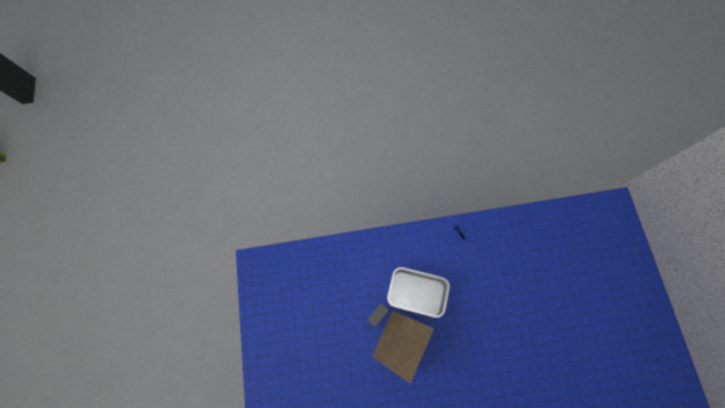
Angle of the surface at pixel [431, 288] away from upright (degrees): 90
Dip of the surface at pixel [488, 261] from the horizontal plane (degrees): 0
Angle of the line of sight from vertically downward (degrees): 17
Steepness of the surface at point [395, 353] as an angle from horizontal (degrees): 58
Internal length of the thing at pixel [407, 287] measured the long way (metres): 0.123
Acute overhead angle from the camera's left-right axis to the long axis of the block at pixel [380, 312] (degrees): 48
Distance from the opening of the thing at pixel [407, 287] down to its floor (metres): 0.064
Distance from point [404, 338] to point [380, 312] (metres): 0.090
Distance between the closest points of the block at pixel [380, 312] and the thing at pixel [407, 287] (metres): 0.011
